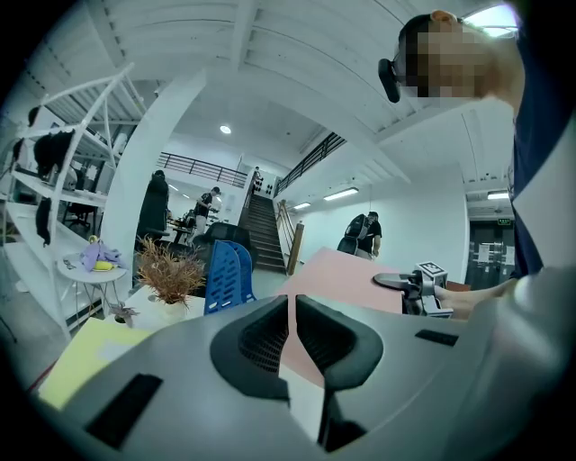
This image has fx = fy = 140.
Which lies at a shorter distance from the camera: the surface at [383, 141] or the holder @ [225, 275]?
The holder @ [225, 275] is closer.
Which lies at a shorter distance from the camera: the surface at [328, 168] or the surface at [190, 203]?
The surface at [328, 168] is closer.
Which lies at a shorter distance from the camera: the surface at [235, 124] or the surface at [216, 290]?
The surface at [216, 290] is closer.
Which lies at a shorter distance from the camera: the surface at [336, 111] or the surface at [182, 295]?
The surface at [182, 295] is closer.
